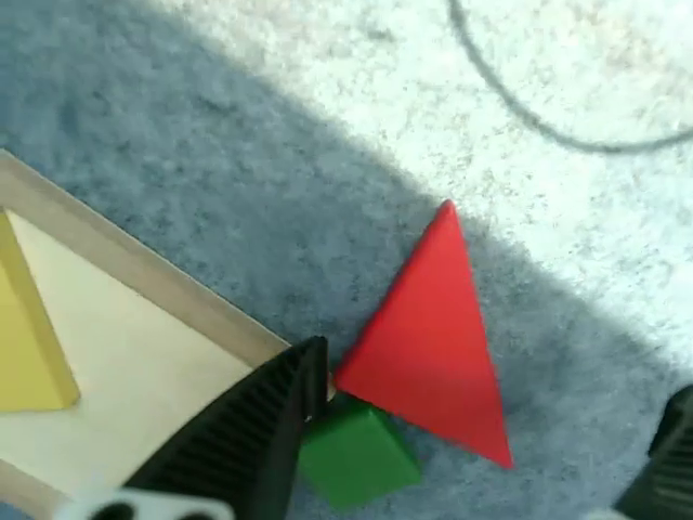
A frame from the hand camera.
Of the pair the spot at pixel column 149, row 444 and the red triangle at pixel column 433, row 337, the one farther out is the spot at pixel column 149, row 444.
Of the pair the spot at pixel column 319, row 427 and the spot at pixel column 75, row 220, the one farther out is the spot at pixel column 319, row 427.
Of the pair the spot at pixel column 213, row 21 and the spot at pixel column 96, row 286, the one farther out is the spot at pixel column 96, row 286.
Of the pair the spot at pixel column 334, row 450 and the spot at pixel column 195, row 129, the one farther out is the spot at pixel column 334, row 450.
